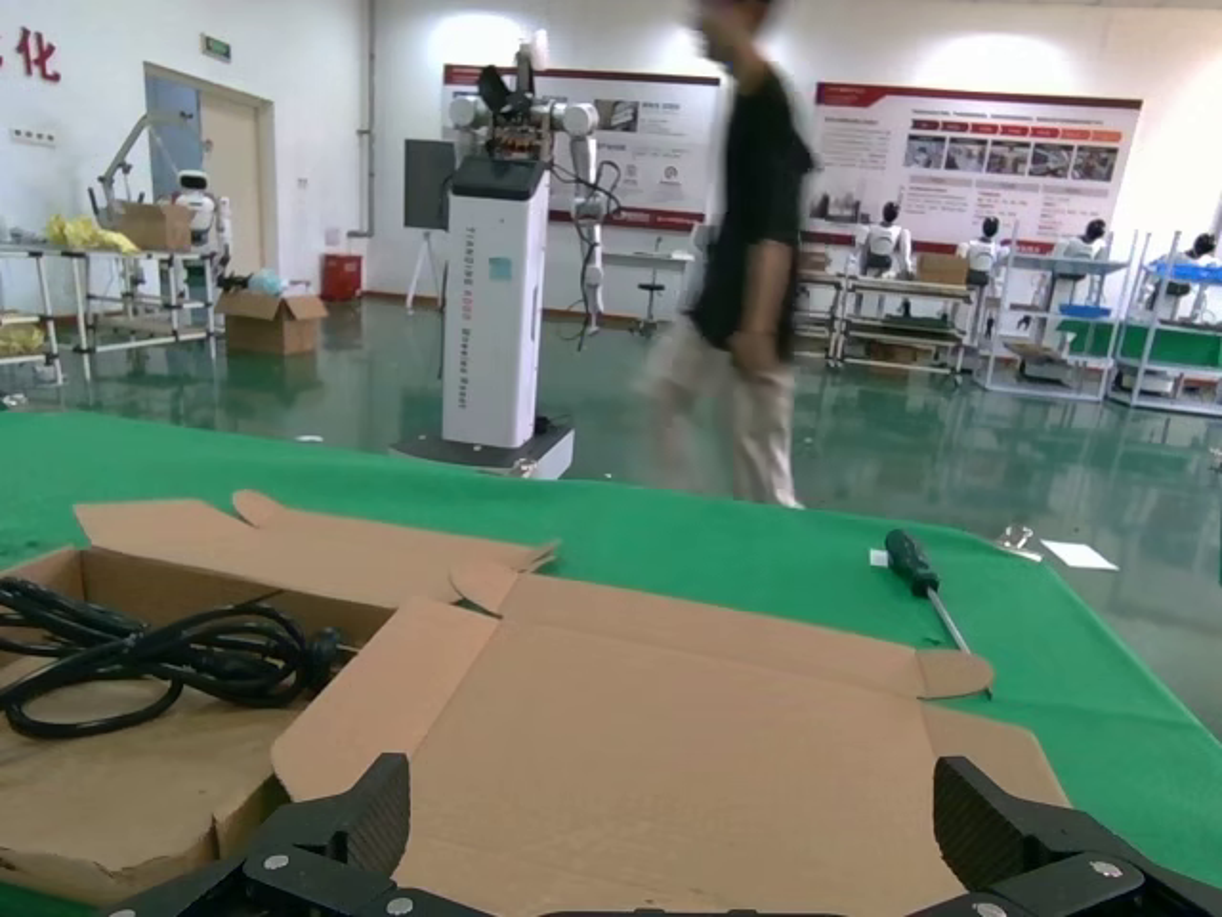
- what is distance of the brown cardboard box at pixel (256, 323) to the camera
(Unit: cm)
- Roughly 518.3 centimeters.
